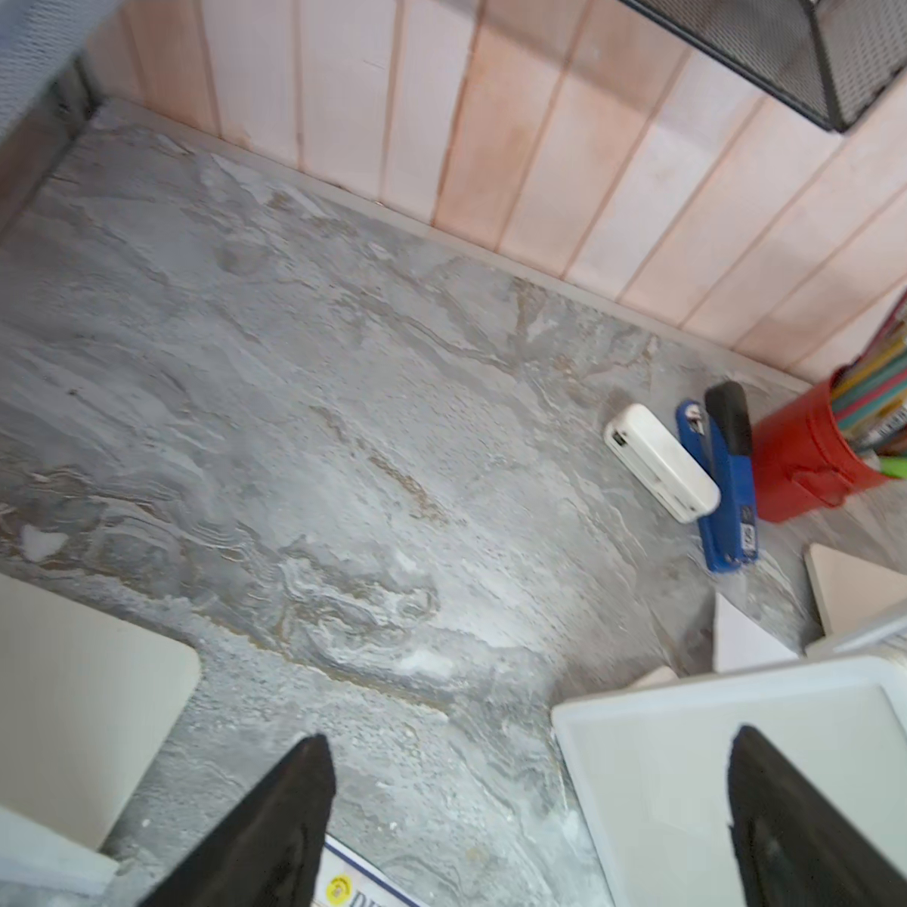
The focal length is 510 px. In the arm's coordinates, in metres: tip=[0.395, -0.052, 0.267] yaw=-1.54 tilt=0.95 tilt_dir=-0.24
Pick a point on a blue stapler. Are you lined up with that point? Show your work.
Blue stapler: pixel (716, 432)
Going straight down, the gripper lands at: (387, 724)
Offset right in the image ≈ 0.244 m
Offset up in the image ≈ 0.206 m
Image right, in the arm's axes = (cos(yaw), sin(yaw)) = (cos(-1.54), sin(-1.54)) = (0.031, -1.000)
Image up, in the arm's axes = (-sin(yaw), cos(yaw)) = (1.000, 0.031)
Move = offset right × image right + offset up × image up = 0.244 × (0.031, -1.000) + 0.206 × (1.000, 0.031) = (0.214, -0.238) m
Target = tip + move = (0.395, -0.052) + (0.214, -0.238) = (0.609, -0.290) m
Distance to move = √(0.214² + (-0.238)²) = 0.320 m
Lined up (within 0.02 m)? 0.320 ≥ 0.02, so no
